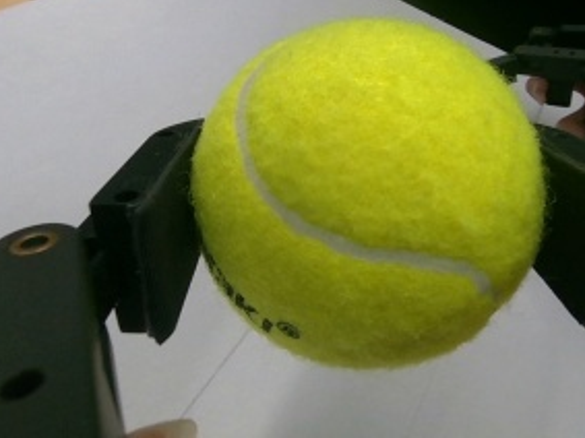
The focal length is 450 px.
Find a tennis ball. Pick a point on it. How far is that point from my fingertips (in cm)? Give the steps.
Where the fingertips would meet: pixel (348, 170), depth ≈ 10.8 cm
Tennis ball: pixel (368, 182), depth ≈ 7.1 cm
Ahead = object depth - fingertip depth = 7.1 - 10.8 = -3.7 cm
Right of the fingertips ≈ 0.2 cm
Down from the fingertips ≈ 0.3 cm
Straight-line distance = sqrt(ahead^2 + right^2 + down^2) = sqrt((-3.7)^2 + 0.2^2 + 0.3^2) = 3.7 cm
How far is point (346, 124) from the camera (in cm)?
7.2
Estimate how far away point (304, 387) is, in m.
0.217
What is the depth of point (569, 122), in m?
0.310
